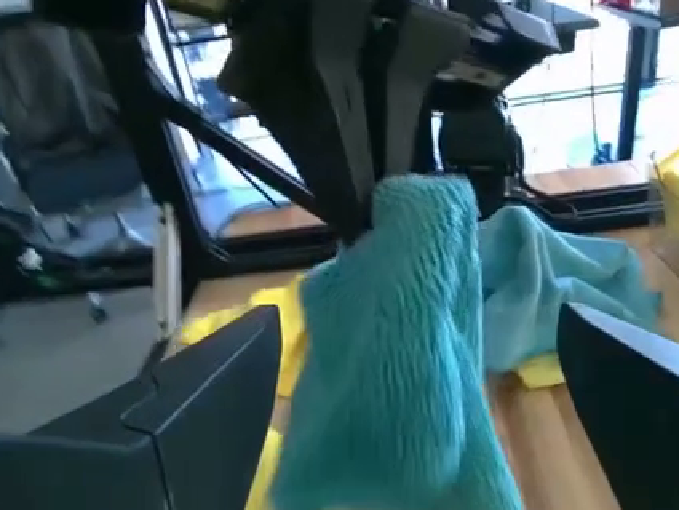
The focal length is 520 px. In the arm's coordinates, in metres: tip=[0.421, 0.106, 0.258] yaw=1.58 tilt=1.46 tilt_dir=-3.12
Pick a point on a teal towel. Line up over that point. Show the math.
Teal towel: pixel (406, 347)
Where the gripper would land: (436, 397)
Offset right in the picture: about -0.005 m
Offset up in the picture: about 0.008 m
Picture right, in the arm's axes = (cos(yaw), sin(yaw)) = (cos(1.58), sin(1.58)) = (-0.009, 1.000)
Picture up, in the arm's axes = (-sin(yaw), cos(yaw)) = (-1.000, -0.009)
Move = offset right * picture right + offset up * picture up = -0.005 * (-0.009, 1.000) + 0.008 * (-1.000, -0.009) = (-0.008, -0.005) m
Target = tip + move = (0.421, 0.106) + (-0.008, -0.005) = (0.413, 0.101) m
Length of the move = sqrt((-0.008)^2 + (-0.005)^2) = 0.009 m
Lined up to begin with (within 0.02 m)? 0.009 < 0.02, so yes
